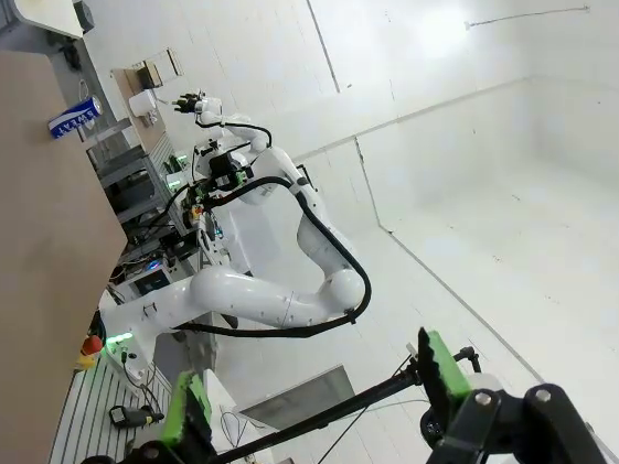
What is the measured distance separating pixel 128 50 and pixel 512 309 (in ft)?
13.696

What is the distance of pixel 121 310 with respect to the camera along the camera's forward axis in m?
0.981

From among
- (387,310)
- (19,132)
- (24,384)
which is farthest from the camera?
(387,310)

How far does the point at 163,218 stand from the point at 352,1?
104.39 inches

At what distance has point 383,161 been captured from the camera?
4099mm

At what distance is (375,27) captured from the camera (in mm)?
3508

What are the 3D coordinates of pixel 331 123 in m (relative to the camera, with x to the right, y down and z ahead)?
(0.215, -1.092, 3.903)

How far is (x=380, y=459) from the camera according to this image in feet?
6.602

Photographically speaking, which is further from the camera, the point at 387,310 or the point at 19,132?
the point at 387,310

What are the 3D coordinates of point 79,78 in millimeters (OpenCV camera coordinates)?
(-2236, -1517, 3241)

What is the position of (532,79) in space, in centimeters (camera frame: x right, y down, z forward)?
(249.8, -177.6, 381.1)

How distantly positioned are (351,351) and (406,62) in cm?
280.3

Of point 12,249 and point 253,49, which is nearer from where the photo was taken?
point 12,249

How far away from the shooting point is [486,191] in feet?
13.614

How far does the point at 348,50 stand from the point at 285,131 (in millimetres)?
1027

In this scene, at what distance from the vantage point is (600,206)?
3102 millimetres

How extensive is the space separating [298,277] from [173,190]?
1.930 metres

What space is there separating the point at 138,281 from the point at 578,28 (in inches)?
177.30

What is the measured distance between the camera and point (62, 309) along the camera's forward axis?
593 mm

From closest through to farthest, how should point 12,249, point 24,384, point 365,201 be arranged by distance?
1. point 24,384
2. point 12,249
3. point 365,201

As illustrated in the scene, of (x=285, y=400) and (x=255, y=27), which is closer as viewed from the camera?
(x=285, y=400)

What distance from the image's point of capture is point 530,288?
107.64 inches

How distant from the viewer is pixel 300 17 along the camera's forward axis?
11.238 ft
